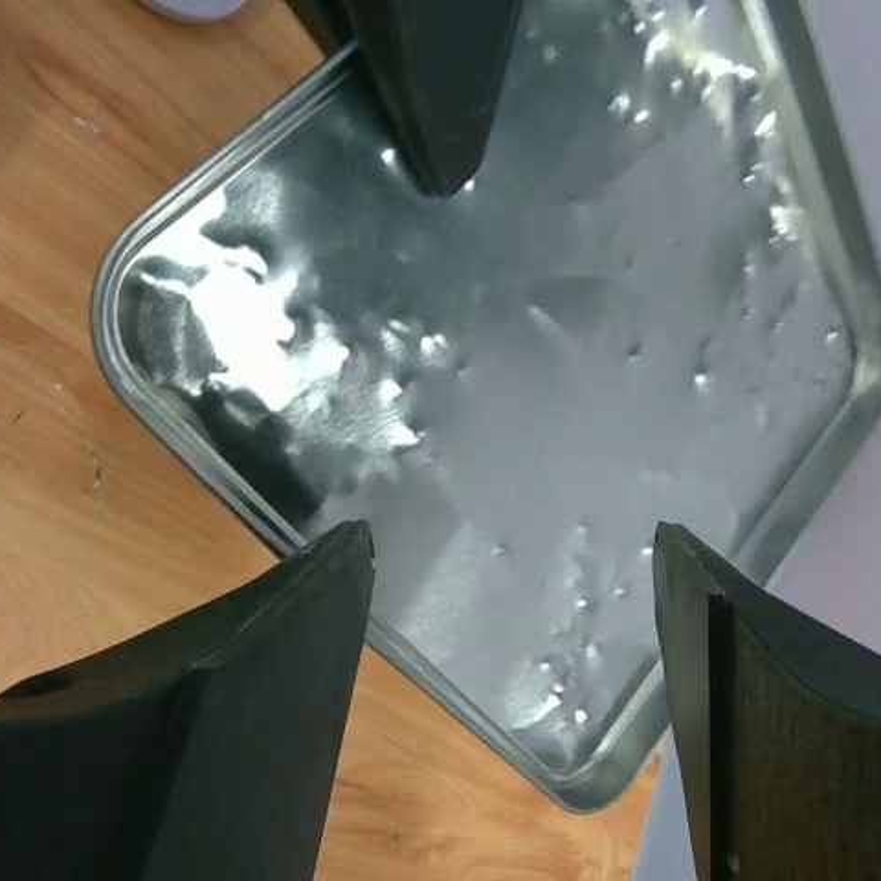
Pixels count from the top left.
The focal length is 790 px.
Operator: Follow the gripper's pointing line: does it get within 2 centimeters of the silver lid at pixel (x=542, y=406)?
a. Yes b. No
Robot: a
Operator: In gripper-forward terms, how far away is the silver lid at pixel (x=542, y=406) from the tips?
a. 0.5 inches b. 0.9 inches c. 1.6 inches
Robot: c
